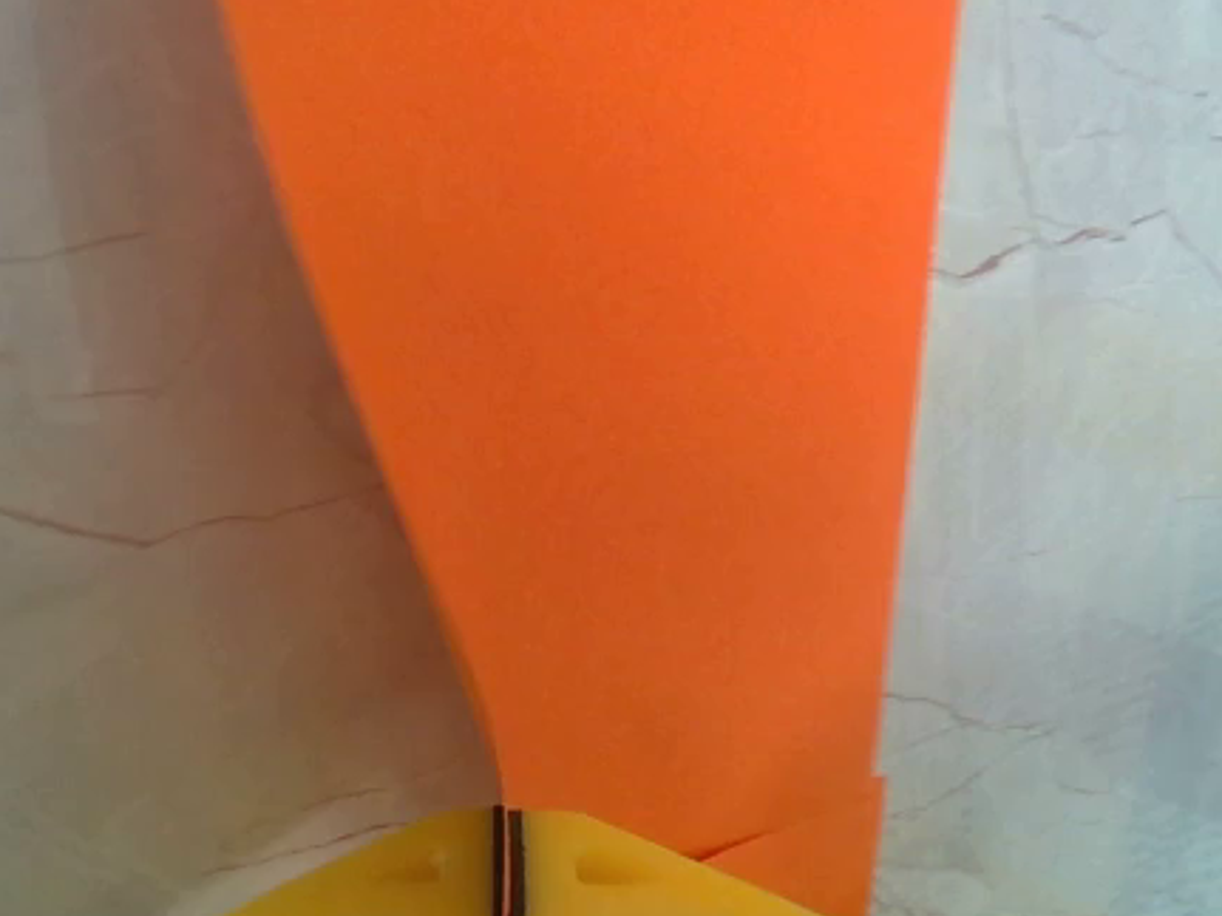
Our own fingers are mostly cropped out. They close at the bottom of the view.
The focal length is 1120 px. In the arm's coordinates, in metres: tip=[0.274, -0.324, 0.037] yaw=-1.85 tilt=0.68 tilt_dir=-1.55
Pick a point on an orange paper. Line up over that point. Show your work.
Orange paper: pixel (596, 92)
Where the gripper would land: (393, 778)
Gap right in the image ≈ 0.024 m
Gap up in the image ≈ 0.063 m
Image right, in the arm's axes = (cos(yaw), sin(yaw)) = (cos(-1.85), sin(-1.85)) = (-0.276, -0.961)
Image up, in the arm's axes = (-sin(yaw), cos(yaw)) = (0.961, -0.276)
Move = gap right × image right + gap up × image up = 0.024 × (-0.276, -0.961) + 0.063 × (0.961, -0.276) = (0.054, -0.040) m
Target = tip + move = (0.274, -0.324) + (0.054, -0.040) = (0.328, -0.364) m
Length of the move = √(0.054² + (-0.040)²) = 0.067 m
Lined up before the move (within 0.02 m)? 0.067 ≥ 0.02, so no
